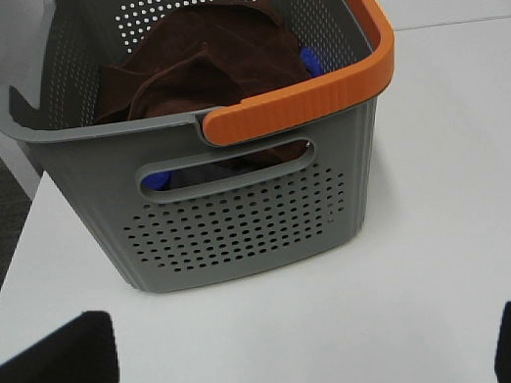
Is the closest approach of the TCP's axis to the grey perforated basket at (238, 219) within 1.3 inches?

no

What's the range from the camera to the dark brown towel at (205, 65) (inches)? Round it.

18

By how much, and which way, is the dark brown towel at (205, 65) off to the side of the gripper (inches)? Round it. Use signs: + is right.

-4

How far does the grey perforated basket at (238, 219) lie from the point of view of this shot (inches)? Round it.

15

